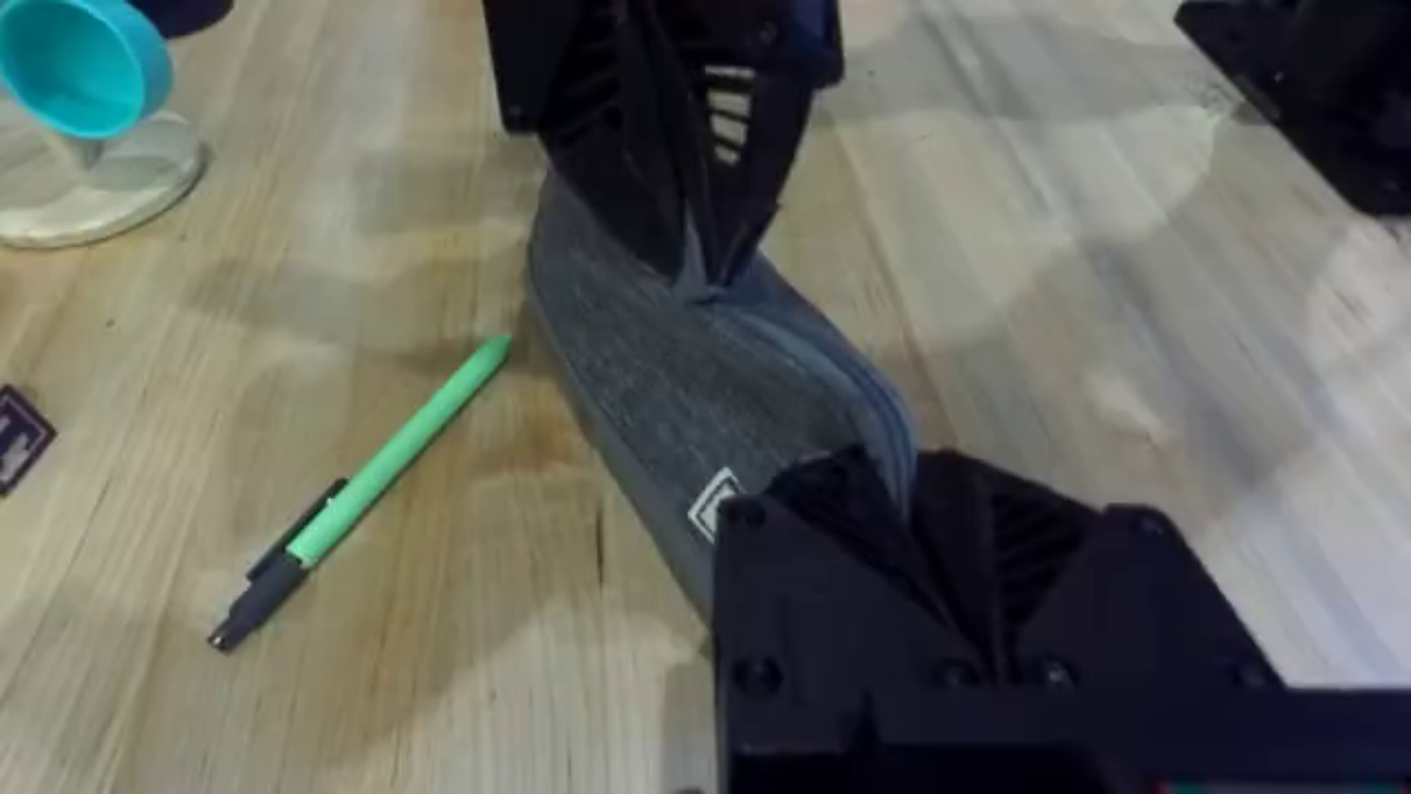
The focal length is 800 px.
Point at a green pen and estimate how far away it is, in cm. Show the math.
Location: (349, 497)
Edge pixels: (212, 643), (503, 335)
Size in pixels = sqrt((503 - 212)^2 + (643 - 335)^2) = 424 px
Real size ≈ 14.2 cm
Distance = focal length * real size / size in pixels = 800 * 14.2 / 424 = 26.8 cm
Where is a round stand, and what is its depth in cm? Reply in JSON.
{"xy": [84, 188], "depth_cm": 36.4}
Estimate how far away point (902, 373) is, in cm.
32.4
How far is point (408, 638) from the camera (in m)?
0.251
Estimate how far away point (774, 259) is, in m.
0.363
